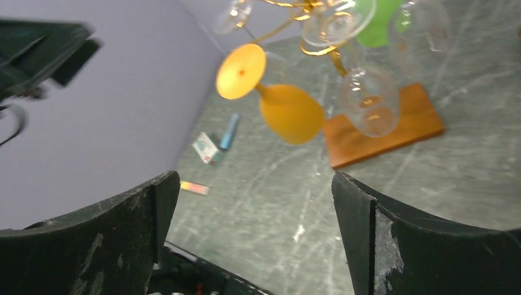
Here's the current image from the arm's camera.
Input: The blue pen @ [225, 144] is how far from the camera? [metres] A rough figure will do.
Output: 0.78m
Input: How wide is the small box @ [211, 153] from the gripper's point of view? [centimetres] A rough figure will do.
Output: 6cm
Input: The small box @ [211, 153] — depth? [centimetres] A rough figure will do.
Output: 76cm
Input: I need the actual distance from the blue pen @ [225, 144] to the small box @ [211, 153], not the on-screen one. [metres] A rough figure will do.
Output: 0.05m
